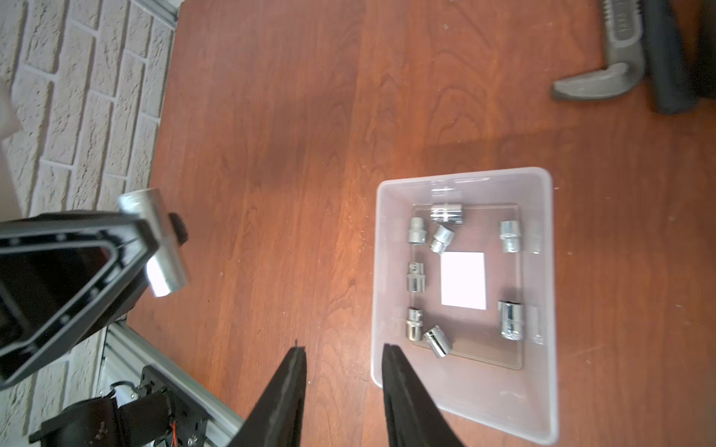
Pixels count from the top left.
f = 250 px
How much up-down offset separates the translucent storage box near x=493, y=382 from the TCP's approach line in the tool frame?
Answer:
down by 11.5 cm
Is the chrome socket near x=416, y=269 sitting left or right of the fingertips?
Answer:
right
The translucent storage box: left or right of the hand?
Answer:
right
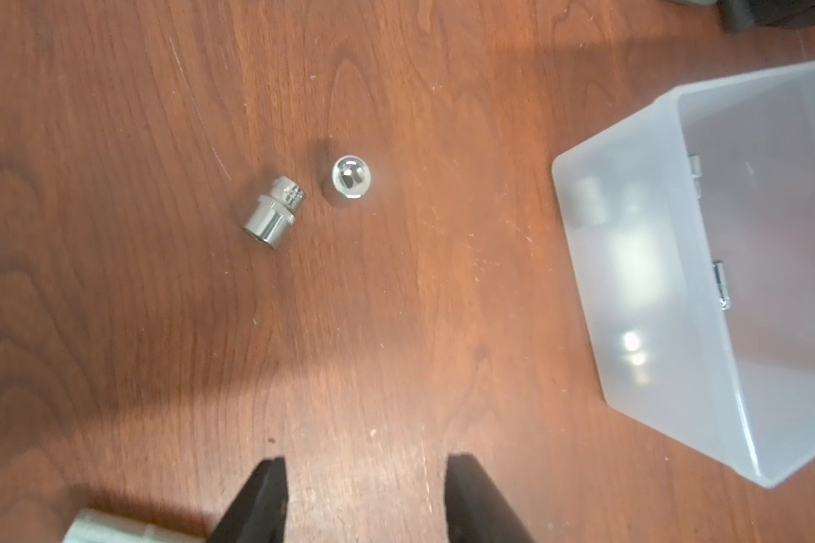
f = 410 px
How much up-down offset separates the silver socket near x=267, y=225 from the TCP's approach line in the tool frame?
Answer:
up by 2.1 cm
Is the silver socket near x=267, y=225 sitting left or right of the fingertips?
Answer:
left
